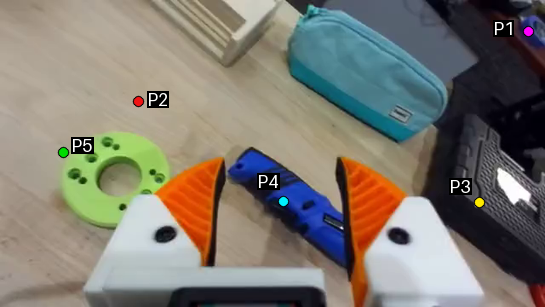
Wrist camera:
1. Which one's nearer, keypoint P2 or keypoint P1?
Keypoint P2.
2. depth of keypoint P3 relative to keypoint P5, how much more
12.3 cm.
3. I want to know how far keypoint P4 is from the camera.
32.2 cm.
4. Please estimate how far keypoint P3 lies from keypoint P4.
27.5 cm.
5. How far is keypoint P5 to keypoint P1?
135.2 cm.
